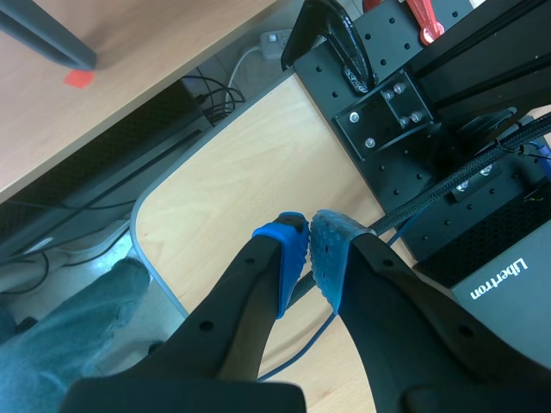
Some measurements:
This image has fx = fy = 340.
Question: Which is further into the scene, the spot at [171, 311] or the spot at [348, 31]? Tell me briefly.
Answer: the spot at [171, 311]

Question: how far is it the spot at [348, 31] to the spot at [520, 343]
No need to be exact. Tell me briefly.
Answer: 33 centimeters

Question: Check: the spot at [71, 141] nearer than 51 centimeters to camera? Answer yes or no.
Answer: Yes

